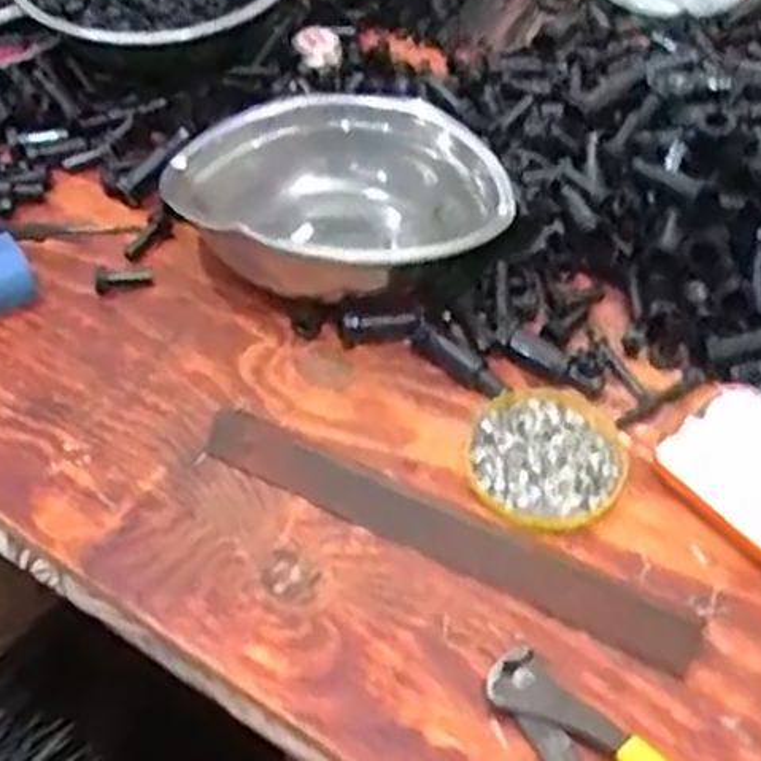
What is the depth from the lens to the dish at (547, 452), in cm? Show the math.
Opposite edges: (465, 460), (628, 460)
Actual span parallel to the image plane ≈ 8.8 cm
Span in pixels = 628 - 465 = 163 px
Focal length ≈ 1050 px
Distance from the camera = focal length × actual span / span in pixels = 1050 × 8.8 / 163 = 56.7 cm
